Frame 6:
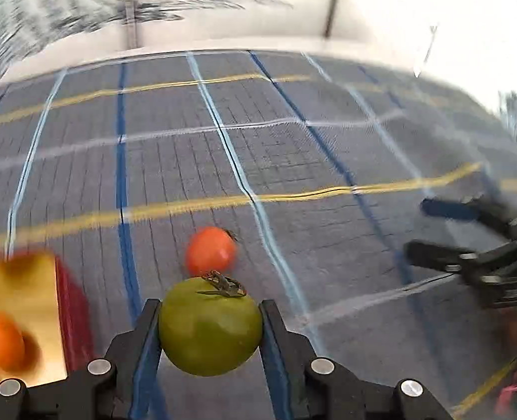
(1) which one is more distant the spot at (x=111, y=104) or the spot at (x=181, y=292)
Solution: the spot at (x=111, y=104)
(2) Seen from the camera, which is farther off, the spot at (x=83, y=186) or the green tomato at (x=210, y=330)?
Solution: the spot at (x=83, y=186)
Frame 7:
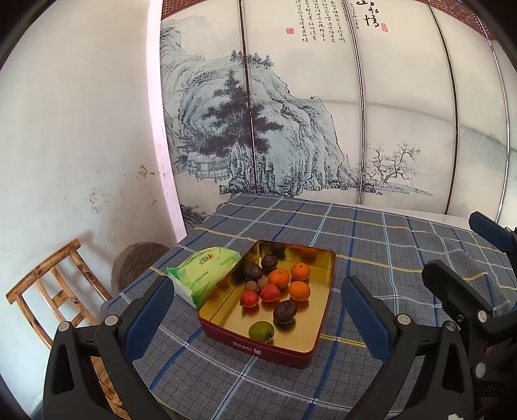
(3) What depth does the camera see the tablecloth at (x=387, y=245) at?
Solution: approximately 45.5 centimetres
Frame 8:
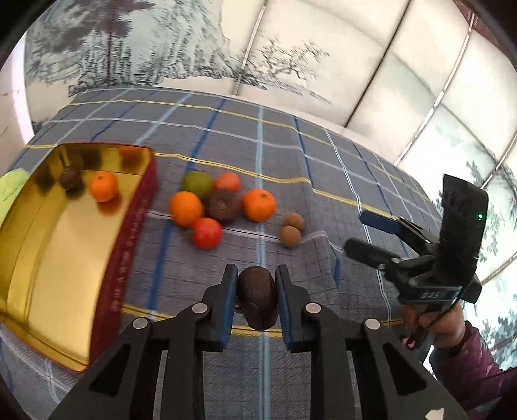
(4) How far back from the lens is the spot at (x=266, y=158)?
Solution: approximately 33.9 centimetres
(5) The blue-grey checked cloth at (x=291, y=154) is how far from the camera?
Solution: approximately 37.0 centimetres
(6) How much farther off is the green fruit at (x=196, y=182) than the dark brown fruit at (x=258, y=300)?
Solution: approximately 11.6 centimetres
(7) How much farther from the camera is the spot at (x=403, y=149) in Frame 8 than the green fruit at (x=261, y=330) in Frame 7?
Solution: 59.2 centimetres
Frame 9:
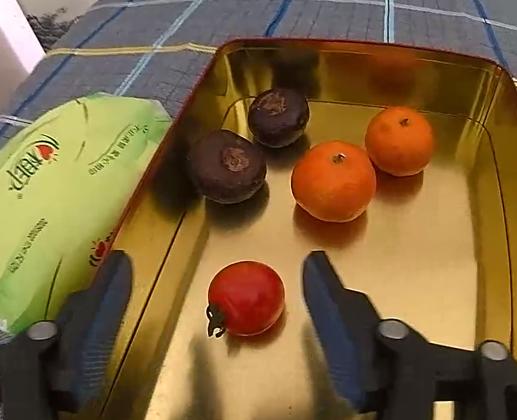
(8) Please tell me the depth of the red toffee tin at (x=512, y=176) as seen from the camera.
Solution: approximately 16.2 centimetres
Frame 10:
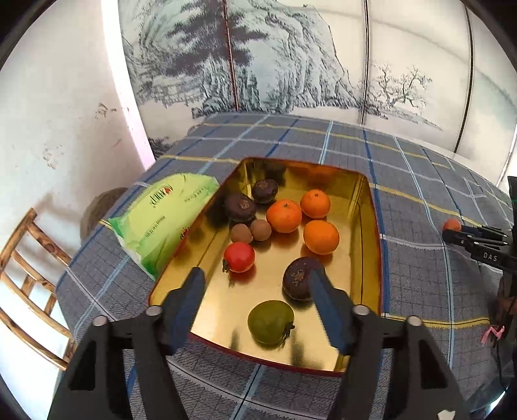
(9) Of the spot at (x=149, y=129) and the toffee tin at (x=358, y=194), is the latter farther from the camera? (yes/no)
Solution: no
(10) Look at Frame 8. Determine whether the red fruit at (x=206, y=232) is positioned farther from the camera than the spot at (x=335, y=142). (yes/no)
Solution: no
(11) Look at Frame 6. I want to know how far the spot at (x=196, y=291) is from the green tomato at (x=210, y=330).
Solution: approximately 1.6 centimetres
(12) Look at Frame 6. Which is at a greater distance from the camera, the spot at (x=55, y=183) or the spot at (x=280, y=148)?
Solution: the spot at (x=280, y=148)
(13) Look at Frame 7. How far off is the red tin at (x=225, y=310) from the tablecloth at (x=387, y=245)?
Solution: approximately 44.2 centimetres
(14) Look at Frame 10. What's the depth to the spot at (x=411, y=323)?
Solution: approximately 5.5 centimetres
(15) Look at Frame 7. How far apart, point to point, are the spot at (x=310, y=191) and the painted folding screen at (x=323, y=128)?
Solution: approximately 29.2 centimetres
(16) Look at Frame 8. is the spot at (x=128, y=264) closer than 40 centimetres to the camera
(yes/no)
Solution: yes
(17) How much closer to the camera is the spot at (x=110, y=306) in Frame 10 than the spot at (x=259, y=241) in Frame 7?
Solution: 27.0 centimetres
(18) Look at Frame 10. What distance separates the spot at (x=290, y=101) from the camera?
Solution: approximately 64.8 centimetres
